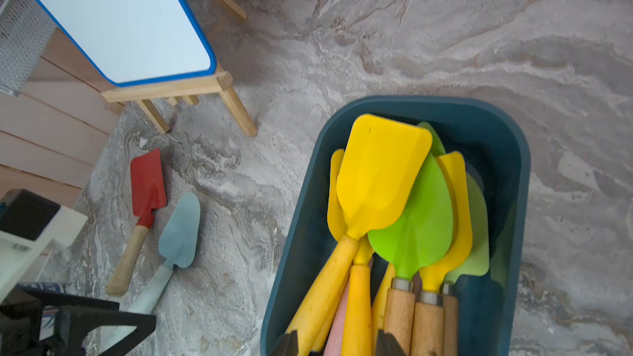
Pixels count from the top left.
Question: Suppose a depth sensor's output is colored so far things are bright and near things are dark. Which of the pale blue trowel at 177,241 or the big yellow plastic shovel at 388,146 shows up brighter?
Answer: The pale blue trowel.

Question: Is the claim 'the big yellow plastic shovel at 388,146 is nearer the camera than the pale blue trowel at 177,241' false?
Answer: No.

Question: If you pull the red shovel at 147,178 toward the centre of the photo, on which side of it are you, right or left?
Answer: Right.

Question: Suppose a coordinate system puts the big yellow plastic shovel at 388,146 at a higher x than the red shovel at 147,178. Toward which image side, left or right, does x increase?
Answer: Right.

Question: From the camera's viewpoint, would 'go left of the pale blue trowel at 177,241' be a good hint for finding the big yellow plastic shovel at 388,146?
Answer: No.

